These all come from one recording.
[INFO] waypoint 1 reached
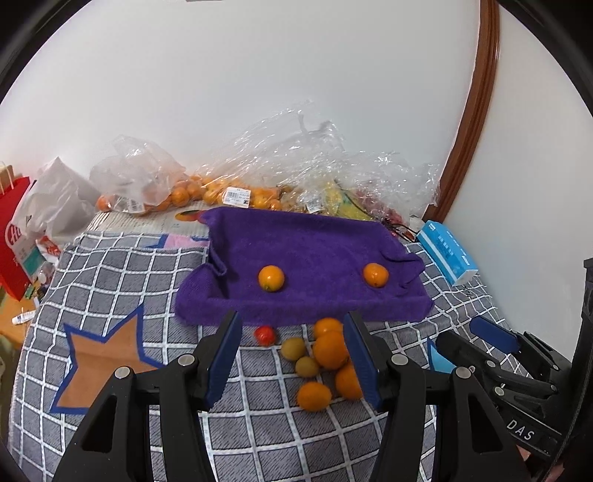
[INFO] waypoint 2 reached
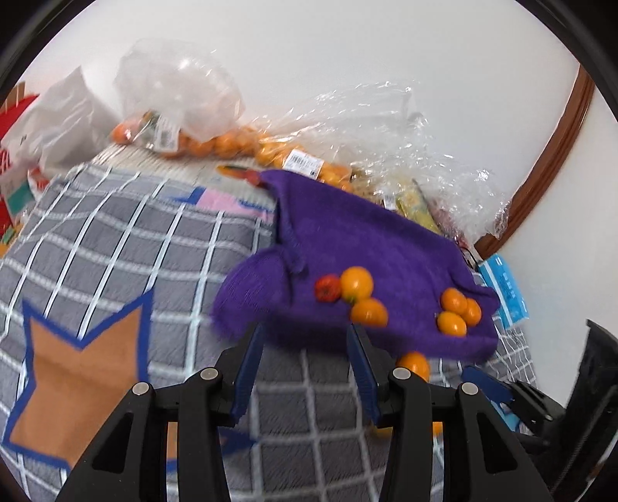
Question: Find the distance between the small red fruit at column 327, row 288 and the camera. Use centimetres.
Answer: 20.0 cm.

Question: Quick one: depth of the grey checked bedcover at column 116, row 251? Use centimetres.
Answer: 15.5 cm.

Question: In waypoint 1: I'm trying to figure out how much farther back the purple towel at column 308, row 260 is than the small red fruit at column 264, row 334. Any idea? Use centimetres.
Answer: 13.4 cm.

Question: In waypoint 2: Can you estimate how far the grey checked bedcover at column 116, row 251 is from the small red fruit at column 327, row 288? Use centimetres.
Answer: 18.8 cm.

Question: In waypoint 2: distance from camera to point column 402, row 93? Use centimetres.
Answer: 26.2 cm.

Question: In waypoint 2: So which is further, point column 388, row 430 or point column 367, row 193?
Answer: Point column 367, row 193.

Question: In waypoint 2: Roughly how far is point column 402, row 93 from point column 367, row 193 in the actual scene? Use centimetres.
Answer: 17.9 cm.

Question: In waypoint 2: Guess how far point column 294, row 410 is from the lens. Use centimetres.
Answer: 13.9 cm.

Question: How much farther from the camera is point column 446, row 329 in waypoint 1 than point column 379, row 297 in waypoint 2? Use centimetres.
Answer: 5.5 cm.

